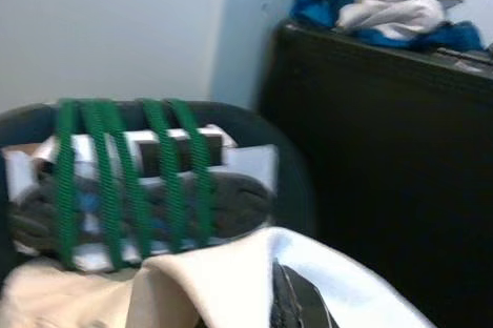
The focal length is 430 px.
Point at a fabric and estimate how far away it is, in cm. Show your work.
Position in the image: (395, 5)
Opposite edges: (293, 5), (454, 5)
Size in pixels = 454 - 293 = 161 px
True size ≈ 23.3 cm
Distance from the camera = focal length · true size / size in pixels = 430 · 23.3 / 161 = 62.2 cm
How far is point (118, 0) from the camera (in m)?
0.569
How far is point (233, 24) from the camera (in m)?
0.506
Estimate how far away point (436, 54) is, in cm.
57.1
